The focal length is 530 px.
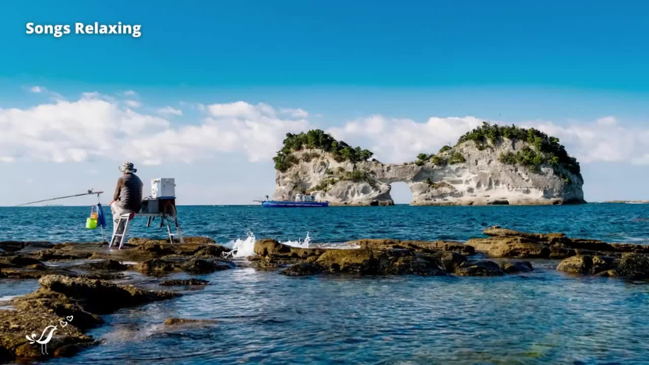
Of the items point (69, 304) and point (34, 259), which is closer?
point (69, 304)

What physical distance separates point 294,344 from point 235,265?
10.2 m

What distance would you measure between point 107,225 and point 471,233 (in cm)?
3803

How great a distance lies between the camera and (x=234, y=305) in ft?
34.9

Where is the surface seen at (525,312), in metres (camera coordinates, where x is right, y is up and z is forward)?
(3.88, -2.51, 10.19)

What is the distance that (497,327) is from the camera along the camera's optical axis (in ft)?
29.2

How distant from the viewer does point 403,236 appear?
114 feet

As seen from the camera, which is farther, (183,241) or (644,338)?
(183,241)

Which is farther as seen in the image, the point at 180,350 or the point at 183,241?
the point at 183,241

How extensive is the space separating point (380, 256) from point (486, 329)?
7.37 m

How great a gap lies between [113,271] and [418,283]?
8565 millimetres

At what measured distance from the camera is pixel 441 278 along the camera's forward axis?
14672 mm

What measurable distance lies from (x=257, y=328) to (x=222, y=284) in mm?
5078

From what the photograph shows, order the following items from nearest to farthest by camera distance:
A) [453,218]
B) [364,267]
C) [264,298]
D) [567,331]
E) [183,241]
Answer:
[567,331], [264,298], [364,267], [183,241], [453,218]

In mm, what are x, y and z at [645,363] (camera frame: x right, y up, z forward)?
(4213, -2371, 6918)

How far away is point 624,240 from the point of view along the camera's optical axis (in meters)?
32.1

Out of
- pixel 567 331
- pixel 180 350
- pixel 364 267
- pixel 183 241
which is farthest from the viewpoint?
pixel 183 241

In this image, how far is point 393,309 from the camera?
10328mm

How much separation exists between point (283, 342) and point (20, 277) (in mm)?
9141

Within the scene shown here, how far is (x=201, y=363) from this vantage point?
6754 millimetres

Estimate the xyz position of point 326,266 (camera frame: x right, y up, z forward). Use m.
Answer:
(0.05, -2.54, 15.94)

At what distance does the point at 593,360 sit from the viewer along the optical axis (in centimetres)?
708

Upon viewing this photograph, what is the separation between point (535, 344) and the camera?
25.7 ft
